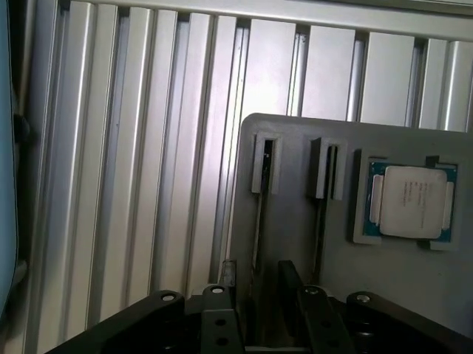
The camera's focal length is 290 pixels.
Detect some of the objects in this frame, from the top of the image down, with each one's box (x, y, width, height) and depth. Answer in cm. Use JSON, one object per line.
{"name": "gray plastic tray", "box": [230, 114, 243, 224], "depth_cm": 18.6}
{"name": "computer CPU processor", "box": [364, 162, 93, 80], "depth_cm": 17.2}

